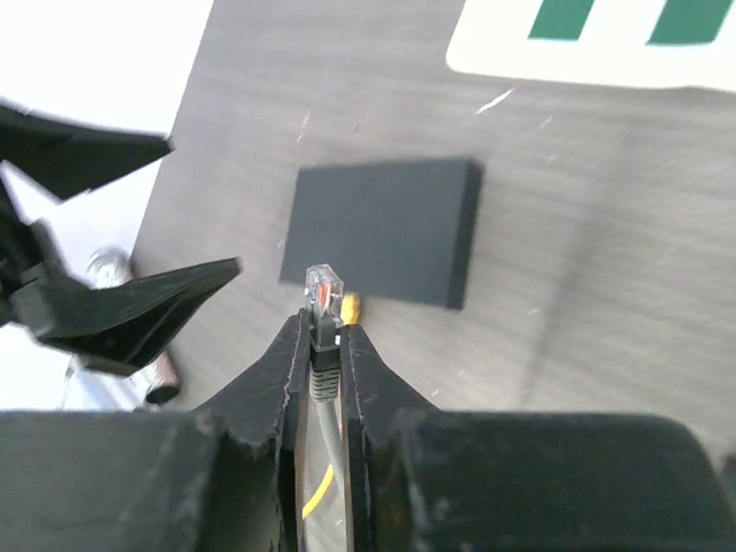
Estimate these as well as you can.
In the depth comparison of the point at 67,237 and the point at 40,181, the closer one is the point at 40,181.
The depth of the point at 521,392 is 30.6 cm.
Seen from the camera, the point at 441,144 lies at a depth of 36.7 cm.
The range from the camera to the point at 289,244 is 41.3 cm.
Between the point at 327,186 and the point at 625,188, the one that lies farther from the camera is the point at 327,186.
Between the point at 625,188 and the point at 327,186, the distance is 20.8 cm.
